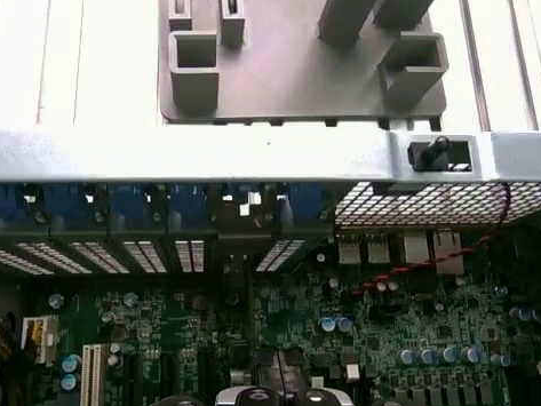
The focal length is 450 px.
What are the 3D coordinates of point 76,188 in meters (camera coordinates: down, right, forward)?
(-0.005, -0.064, 0.146)

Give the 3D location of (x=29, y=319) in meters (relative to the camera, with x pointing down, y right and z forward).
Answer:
(0.060, -0.125, 0.224)

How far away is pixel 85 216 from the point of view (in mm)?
157

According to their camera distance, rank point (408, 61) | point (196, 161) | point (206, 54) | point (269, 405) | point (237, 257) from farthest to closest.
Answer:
point (408, 61), point (206, 54), point (237, 257), point (196, 161), point (269, 405)

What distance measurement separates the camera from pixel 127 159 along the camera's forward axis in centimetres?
12.4

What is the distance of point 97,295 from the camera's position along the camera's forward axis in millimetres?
253

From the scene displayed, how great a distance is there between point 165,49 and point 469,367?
0.293 meters

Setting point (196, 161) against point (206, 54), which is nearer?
point (196, 161)

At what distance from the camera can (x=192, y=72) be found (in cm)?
28.1

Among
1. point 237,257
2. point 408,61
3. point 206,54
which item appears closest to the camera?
point 237,257

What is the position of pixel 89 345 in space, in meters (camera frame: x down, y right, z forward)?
(0.076, -0.096, 0.232)

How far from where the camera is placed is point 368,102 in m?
0.336

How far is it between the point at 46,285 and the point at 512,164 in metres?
0.239

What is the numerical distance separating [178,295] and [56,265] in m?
0.072

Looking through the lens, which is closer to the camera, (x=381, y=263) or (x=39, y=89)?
(x=381, y=263)

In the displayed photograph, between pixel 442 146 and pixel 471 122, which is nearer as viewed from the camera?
pixel 442 146

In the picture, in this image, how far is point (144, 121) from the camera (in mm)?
313

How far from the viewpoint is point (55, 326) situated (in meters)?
0.241

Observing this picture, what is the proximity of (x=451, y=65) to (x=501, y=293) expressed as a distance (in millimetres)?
180

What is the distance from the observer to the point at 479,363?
0.890 ft

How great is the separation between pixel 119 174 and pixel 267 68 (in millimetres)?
233

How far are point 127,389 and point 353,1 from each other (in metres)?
0.281

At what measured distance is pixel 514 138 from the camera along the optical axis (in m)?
0.143
